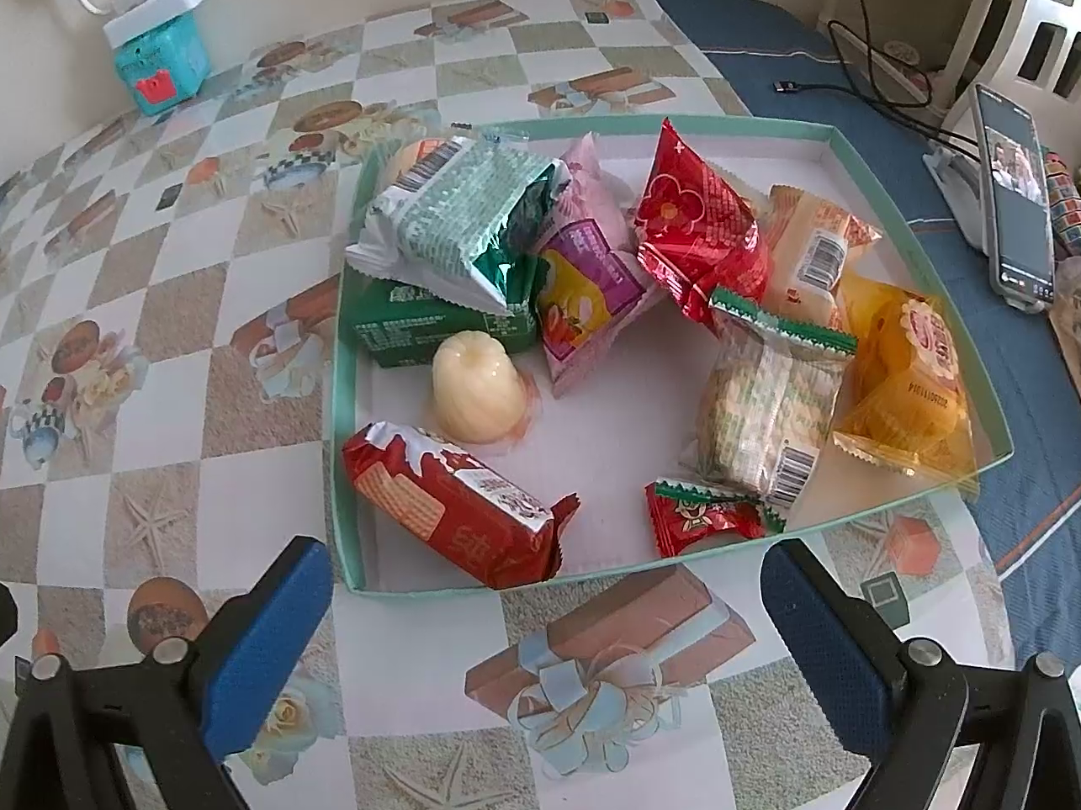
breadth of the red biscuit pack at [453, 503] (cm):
3.2
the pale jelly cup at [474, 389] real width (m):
0.035
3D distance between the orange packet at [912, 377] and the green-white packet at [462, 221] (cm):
17.3
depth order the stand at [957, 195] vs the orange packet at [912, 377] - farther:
stand
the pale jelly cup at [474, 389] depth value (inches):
7.0
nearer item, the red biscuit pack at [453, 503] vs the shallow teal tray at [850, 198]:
red biscuit pack
